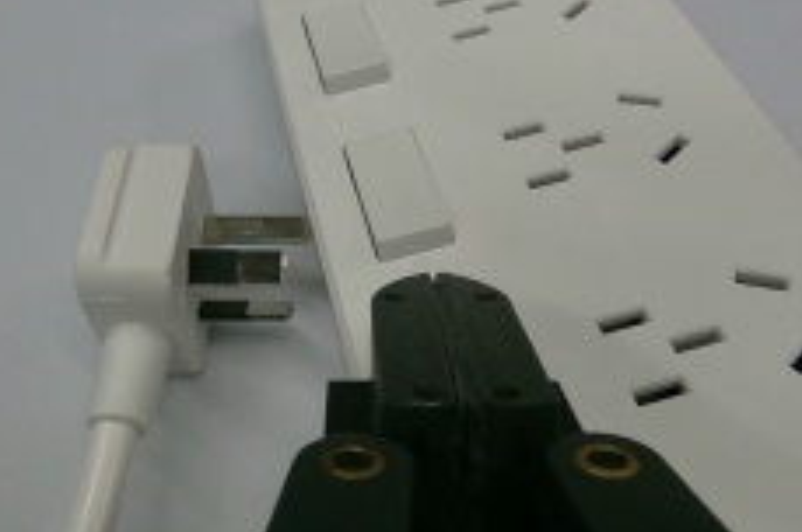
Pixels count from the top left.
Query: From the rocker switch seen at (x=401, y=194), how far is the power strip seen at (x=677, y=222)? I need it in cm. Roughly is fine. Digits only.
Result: 5
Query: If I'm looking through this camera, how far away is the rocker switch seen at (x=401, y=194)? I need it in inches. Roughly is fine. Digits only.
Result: 5
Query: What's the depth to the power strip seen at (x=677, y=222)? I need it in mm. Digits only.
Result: 128
